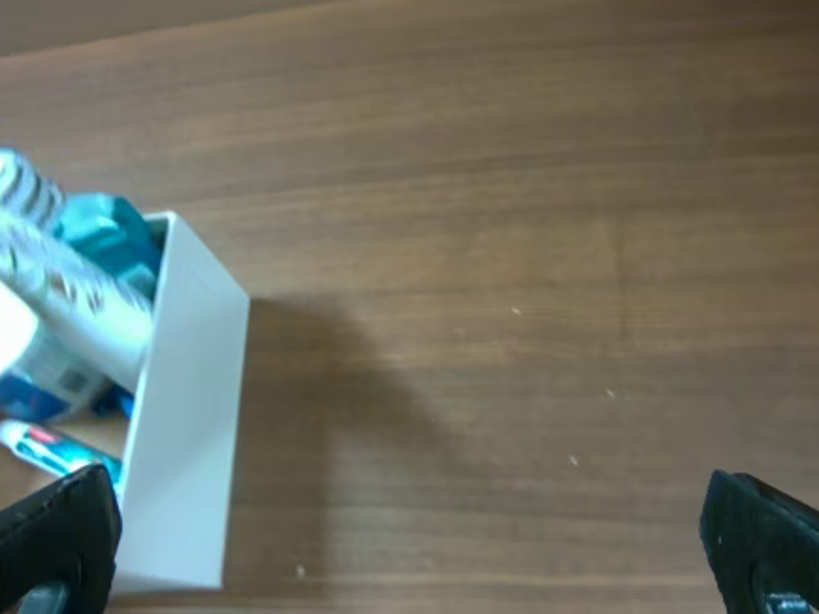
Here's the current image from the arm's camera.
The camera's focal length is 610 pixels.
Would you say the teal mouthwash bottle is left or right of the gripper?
Left.
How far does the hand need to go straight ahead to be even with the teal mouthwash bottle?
9 in.
